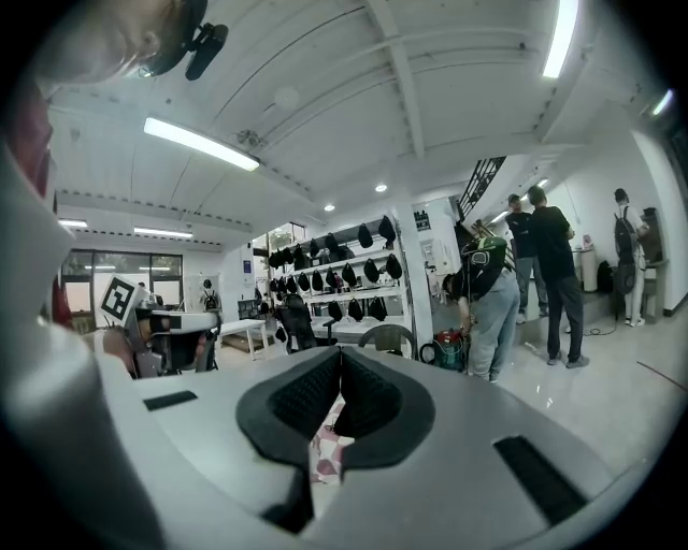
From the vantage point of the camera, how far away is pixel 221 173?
1.768 meters

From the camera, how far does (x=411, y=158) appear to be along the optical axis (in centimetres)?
199.8

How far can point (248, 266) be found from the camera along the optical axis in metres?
5.296

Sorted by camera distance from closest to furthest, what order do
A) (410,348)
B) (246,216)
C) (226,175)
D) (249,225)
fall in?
(410,348), (226,175), (246,216), (249,225)

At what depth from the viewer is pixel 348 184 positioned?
2470 millimetres

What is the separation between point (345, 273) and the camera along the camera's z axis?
1828 mm

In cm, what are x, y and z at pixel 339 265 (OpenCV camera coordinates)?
(-4.1, -2.6, 192.7)

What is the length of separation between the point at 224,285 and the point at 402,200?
5.229m

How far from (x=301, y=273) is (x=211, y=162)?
1.934m

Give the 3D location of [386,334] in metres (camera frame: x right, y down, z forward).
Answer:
(0.451, 0.687, 1.567)

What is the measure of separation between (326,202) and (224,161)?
1.729 m

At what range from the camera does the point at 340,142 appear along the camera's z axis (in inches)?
68.54

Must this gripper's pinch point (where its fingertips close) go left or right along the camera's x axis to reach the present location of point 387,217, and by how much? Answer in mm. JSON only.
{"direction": "right", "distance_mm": 484}

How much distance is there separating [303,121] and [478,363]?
3238mm

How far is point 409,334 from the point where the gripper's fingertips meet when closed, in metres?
1.589

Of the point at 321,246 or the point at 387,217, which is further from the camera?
the point at 321,246

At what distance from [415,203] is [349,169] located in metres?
6.596

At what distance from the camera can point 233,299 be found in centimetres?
452.7

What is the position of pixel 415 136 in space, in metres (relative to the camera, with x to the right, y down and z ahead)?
(0.850, -1.532, 1.491)

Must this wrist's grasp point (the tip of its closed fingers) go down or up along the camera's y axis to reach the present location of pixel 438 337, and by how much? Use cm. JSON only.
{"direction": "down", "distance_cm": 76.0}

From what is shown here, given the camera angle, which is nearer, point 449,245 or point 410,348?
point 410,348

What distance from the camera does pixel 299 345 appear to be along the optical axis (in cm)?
171.4

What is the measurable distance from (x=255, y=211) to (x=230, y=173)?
4.103ft

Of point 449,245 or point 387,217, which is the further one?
point 449,245

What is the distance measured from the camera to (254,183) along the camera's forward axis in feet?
7.209

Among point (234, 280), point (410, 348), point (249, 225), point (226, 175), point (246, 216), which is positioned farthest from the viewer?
point (234, 280)

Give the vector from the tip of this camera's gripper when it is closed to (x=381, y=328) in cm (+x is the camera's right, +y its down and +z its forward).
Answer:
(41.0, 57.9, 150.9)
